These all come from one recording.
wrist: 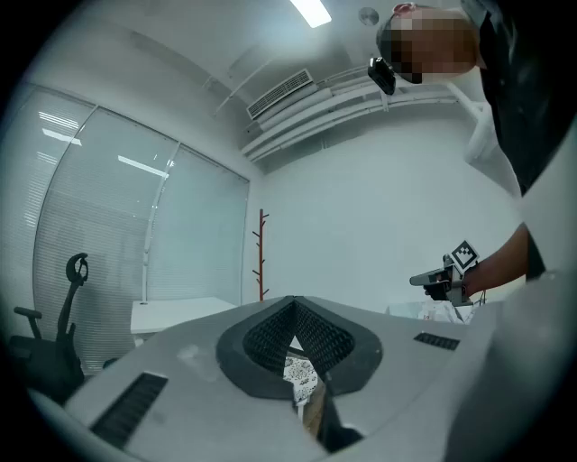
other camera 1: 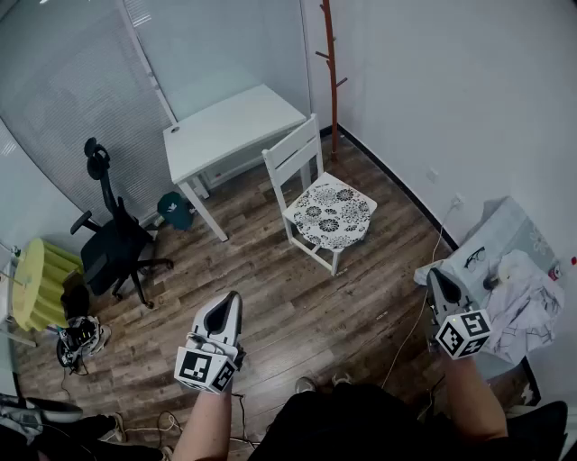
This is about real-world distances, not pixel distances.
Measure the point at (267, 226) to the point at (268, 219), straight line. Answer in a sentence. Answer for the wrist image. Taking depth into account, the point at (267, 226) and the point at (268, 219) are 9 cm apart.
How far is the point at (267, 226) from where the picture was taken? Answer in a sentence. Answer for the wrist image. The image puts the point at (267, 226) at a depth of 193 cm.
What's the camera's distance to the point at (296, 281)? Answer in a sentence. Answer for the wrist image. The estimated depth of the point at (296, 281) from the camera is 150 cm.
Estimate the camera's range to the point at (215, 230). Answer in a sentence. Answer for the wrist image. The z-distance from the camera to the point at (215, 230) is 143 cm.
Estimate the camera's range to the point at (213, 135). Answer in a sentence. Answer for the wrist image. The point at (213, 135) appears at a camera distance of 142 cm.
